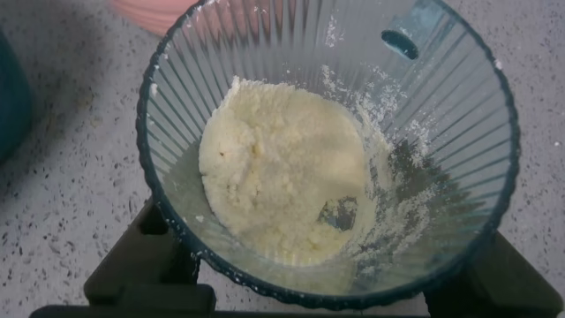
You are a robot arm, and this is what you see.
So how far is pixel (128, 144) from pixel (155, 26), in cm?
7.6
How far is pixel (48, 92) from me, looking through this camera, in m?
0.193
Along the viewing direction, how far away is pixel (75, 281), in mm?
162
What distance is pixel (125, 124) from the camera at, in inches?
7.6
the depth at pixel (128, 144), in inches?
7.4
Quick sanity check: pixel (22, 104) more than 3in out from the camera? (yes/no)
Yes.
